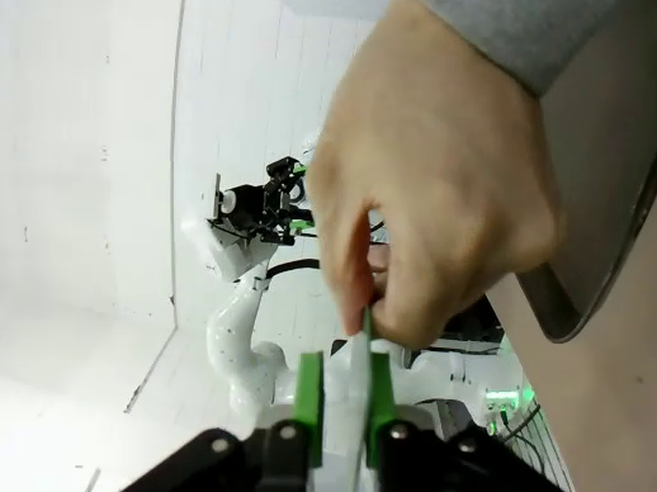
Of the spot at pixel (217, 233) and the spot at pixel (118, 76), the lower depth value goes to the spot at pixel (217, 233).
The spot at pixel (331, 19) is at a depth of 2.75 meters.
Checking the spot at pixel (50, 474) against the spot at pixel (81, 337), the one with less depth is the spot at pixel (50, 474).
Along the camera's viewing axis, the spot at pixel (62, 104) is 2.91 meters out.
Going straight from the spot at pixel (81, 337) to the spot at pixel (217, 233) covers 3.26 meters.
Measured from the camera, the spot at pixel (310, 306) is 3.65 meters away.
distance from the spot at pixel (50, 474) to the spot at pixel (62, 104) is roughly 2.58 meters
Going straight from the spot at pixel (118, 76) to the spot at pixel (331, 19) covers 1.54 meters.
